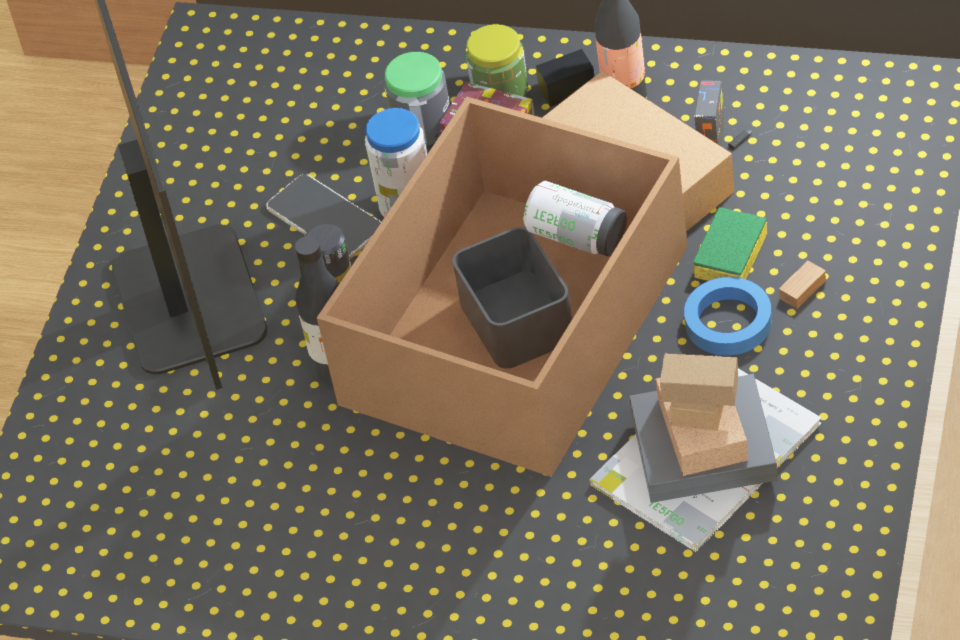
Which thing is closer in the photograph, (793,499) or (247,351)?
(793,499)

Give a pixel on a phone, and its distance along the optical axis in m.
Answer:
(321,208), 3.902 m

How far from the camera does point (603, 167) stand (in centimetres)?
373.7

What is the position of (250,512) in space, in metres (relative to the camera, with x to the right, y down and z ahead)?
(-0.281, 0.236, 3.596)

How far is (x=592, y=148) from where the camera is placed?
3.719 metres

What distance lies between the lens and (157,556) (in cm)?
356.9

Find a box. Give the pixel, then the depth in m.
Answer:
[710,111], 3.826 m

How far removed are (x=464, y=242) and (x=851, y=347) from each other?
21.02 inches

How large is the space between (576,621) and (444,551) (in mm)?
194

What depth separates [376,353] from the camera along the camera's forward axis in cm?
355.7

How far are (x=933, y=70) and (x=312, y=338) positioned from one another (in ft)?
3.085

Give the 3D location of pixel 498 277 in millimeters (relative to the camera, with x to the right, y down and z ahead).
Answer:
(24, -55, 3779)

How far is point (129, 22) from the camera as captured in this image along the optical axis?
5036 mm

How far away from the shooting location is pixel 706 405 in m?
3.466

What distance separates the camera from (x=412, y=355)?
11.557 feet

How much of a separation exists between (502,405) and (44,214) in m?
1.615

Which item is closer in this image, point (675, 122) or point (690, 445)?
point (690, 445)

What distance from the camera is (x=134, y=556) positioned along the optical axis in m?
3.573
